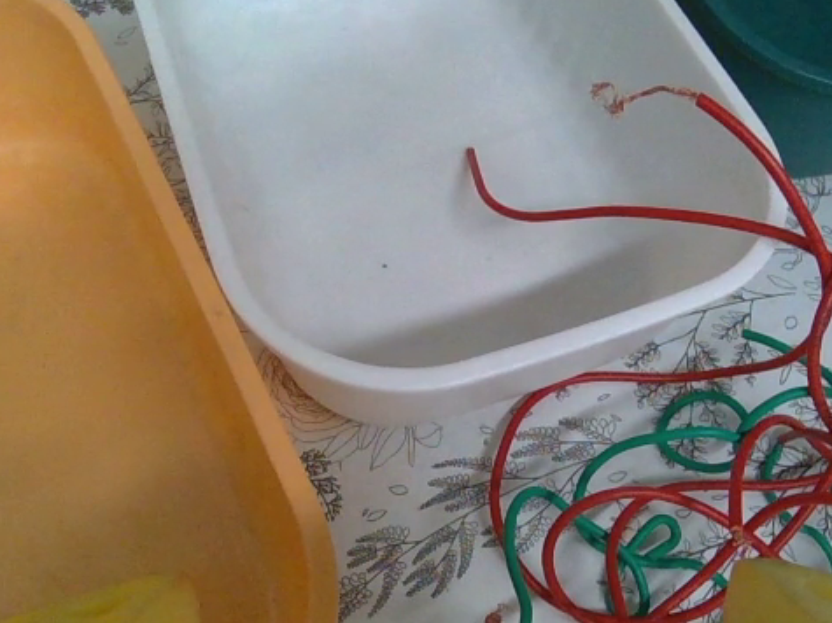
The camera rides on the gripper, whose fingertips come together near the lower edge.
(1) Which way and how far, horizontally and vertically, to line the fingers up with the white rectangular plastic tray at pixel (335, 62)?
Solution: Centering the claw on the white rectangular plastic tray at pixel (335, 62) means moving it 50 millimetres left and 57 millimetres up.
(2) Horizontal alignment with the orange plastic tray at pixel (83, 433) requires moving which way, left or right?
Solution: To center on the orange plastic tray at pixel (83, 433), the arm must translate left.
(3) From the fingertips, how far forward (along the gripper axis) is the orange plastic tray at pixel (83, 433)?
Solution: For the fingertips to be even with the orange plastic tray at pixel (83, 433), the arm must advance 104 millimetres.
(4) Compute the depth of the white rectangular plastic tray at pixel (335, 62) in camera coordinates.
Solution: The white rectangular plastic tray at pixel (335, 62) appears at a camera distance of 281 millimetres.
